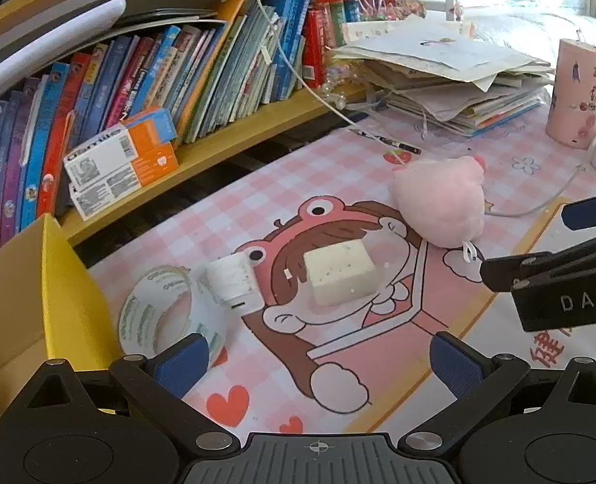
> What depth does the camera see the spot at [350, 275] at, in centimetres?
Roughly 27.8 centimetres.
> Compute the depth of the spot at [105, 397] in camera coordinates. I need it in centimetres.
Roughly 8.3 centimetres.
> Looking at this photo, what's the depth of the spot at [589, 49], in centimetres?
Roughly 32.2 centimetres.
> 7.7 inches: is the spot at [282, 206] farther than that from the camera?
Yes.
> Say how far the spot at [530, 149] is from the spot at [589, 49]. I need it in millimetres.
Roughly 191 millimetres.
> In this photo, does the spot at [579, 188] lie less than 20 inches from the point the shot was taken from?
Yes.
